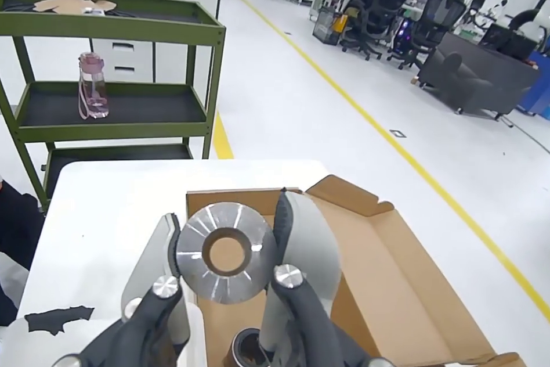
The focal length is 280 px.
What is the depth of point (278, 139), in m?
1.83
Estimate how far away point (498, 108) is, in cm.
249.2
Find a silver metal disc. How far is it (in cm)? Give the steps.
Position in the image: (219, 220)
Endpoints: (210, 300), (242, 204)
Span in the image = √((242 − 210)² + (300 − 204)²) = 101 px
True span ≈ 4.0 cm
Depth = focal length × true span / span in the image = 280 × 4.0 / 101 = 11.1 cm
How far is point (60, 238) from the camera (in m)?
0.46
